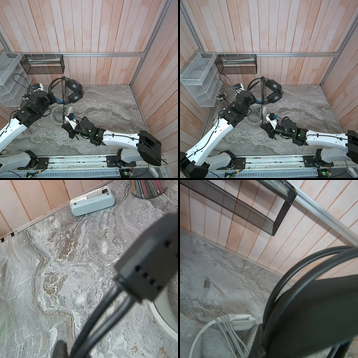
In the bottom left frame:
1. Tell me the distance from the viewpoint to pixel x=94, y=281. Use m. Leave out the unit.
0.398
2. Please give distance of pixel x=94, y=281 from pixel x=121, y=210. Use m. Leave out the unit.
0.187
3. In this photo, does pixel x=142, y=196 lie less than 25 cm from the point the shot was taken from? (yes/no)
No
